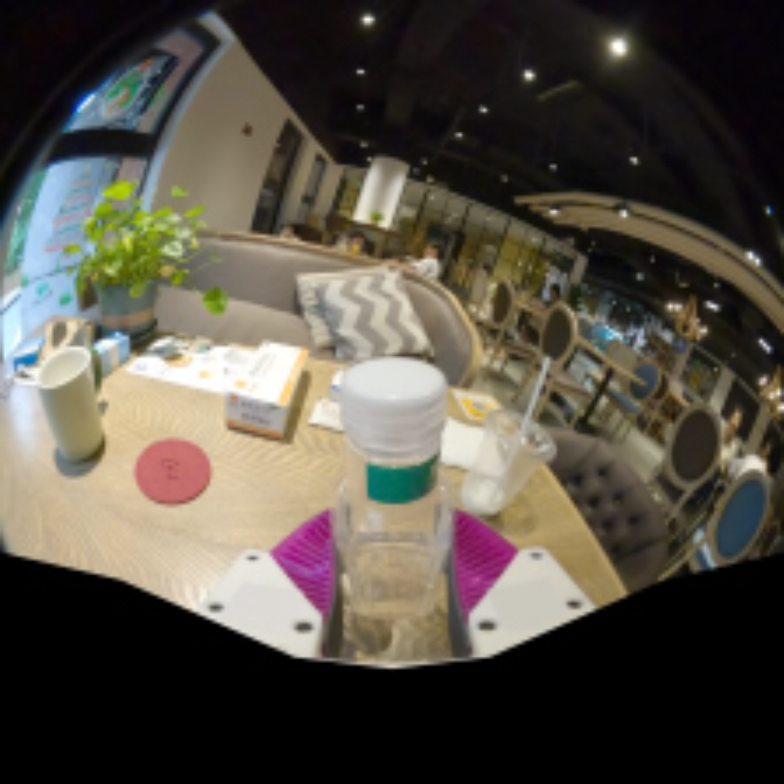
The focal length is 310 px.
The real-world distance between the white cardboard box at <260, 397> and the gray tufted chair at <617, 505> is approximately 83.4 centimetres.
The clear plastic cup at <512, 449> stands 10.6 centimetres high.
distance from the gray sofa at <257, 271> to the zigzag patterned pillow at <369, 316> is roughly 61.7 centimetres
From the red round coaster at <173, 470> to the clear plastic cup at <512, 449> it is 34.5 centimetres.
